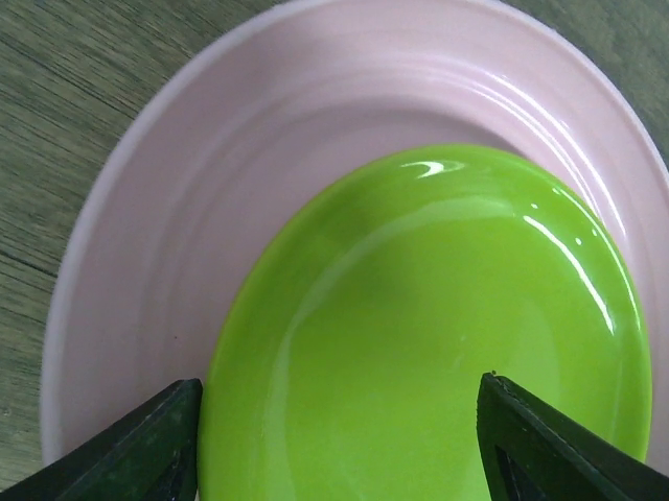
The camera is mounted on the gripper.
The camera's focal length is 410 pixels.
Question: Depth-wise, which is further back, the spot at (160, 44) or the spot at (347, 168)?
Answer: the spot at (347, 168)

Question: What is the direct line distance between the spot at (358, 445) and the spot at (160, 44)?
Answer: about 12.6 cm

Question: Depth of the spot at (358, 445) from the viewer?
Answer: about 12.1 cm

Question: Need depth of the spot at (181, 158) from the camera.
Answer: about 10.9 cm

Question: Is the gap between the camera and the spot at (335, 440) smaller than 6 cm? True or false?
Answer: false

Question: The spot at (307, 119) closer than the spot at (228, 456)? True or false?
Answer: false

